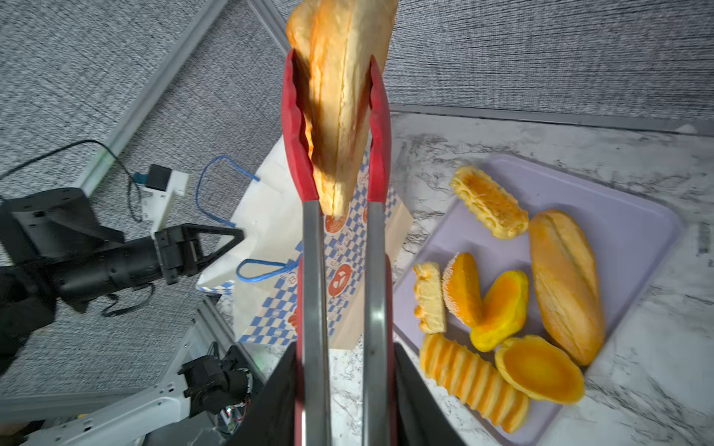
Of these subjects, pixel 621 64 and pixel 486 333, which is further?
pixel 621 64

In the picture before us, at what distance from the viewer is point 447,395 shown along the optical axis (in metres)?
0.392

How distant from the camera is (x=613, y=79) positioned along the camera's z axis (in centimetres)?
40.8

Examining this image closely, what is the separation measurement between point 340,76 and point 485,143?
52.2 centimetres

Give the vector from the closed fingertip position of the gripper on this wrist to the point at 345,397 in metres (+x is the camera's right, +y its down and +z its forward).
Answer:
(-0.001, 0.268, 0.369)

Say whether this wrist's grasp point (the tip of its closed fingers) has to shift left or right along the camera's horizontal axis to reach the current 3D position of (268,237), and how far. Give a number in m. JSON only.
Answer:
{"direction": "left", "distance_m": 0.124}

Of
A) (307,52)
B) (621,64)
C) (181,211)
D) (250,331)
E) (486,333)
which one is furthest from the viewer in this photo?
(181,211)

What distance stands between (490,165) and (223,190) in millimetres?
700

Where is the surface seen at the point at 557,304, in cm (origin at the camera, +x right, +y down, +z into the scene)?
(28.3, 11.4, 33.4)

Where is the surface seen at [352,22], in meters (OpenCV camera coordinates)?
(0.003, -0.072, 0.100)

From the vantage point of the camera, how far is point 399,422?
6.8 cm

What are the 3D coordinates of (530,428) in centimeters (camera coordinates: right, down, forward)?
(24.4, 26.7, 33.1)

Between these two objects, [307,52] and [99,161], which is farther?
[99,161]

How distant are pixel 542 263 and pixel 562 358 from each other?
0.370ft

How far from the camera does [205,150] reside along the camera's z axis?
2.241ft

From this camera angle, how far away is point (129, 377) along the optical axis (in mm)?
700

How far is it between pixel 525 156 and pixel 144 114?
79.9cm

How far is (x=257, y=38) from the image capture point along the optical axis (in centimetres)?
69.6

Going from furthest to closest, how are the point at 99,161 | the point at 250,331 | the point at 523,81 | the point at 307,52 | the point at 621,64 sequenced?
1. the point at 99,161
2. the point at 523,81
3. the point at 621,64
4. the point at 250,331
5. the point at 307,52

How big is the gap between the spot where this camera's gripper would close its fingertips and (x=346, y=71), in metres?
0.107

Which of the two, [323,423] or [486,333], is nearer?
[323,423]

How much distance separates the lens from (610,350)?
0.326m

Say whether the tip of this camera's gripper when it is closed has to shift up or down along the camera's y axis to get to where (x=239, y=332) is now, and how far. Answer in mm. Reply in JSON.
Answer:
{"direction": "down", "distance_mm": 77}

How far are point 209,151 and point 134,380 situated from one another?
64.9 cm

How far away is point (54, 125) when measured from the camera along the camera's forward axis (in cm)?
47.9

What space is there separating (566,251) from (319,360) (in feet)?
1.358

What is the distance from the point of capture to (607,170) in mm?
404
